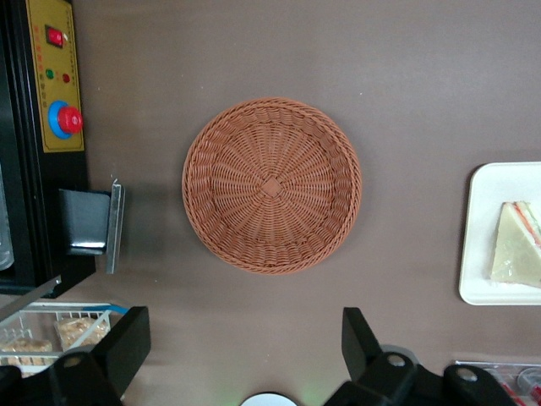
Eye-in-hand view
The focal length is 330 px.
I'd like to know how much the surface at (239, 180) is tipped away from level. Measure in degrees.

2

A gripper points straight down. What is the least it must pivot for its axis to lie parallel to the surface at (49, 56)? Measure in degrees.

2

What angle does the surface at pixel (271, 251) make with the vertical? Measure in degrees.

46

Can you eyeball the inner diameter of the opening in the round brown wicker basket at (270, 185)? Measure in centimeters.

27

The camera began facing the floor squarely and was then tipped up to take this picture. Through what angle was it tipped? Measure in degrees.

14

